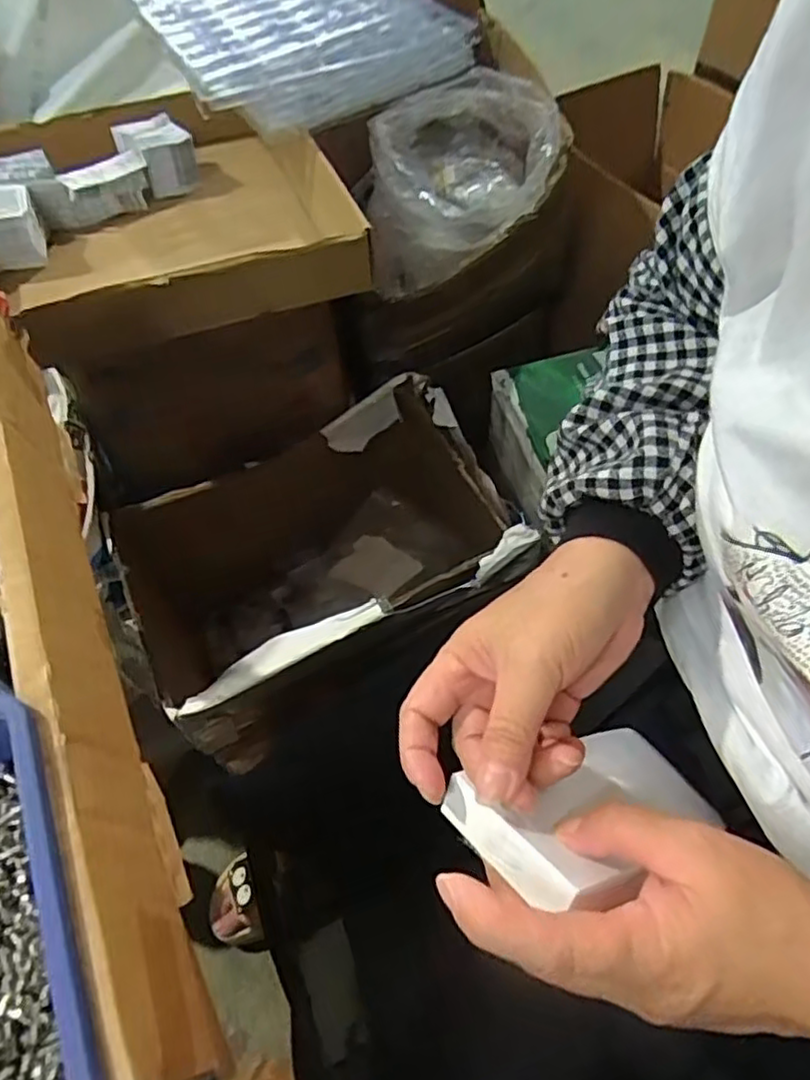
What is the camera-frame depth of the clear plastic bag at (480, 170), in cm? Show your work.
Edges: (539, 86), (379, 294)
Actual size parallel to the image plane ≈ 30.4 cm
Size in pixels = √((539 − 379)² + (294 − 86)²) = 262 px
Focal length ≈ 670 px
Depth = focal length × actual size ÷ size in pixels = 670 × 30.4 ÷ 262 = 77.7 cm
